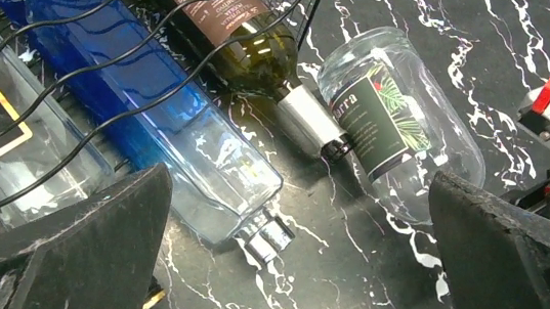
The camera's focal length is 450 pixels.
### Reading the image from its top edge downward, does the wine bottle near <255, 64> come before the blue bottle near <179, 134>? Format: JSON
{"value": "yes"}

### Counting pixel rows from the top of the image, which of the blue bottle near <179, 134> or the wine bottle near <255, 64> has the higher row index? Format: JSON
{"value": "the blue bottle"}

